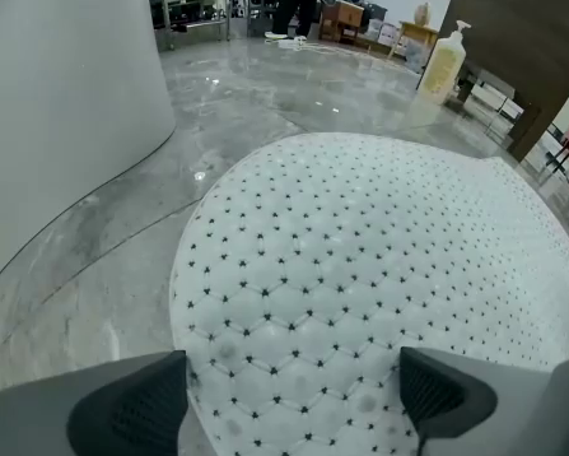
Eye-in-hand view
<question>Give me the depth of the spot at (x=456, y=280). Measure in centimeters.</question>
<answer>~11.5 cm.</answer>
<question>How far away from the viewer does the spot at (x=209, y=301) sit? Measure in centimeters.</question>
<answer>~10.5 cm.</answer>
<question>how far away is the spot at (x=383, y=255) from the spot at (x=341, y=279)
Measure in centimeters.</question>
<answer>~4.0 cm.</answer>
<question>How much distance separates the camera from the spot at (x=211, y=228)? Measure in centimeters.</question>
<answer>~13.7 cm.</answer>
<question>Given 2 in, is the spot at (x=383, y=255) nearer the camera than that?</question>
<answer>No.</answer>
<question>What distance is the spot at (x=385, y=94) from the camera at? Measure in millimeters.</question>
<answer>~423 mm.</answer>
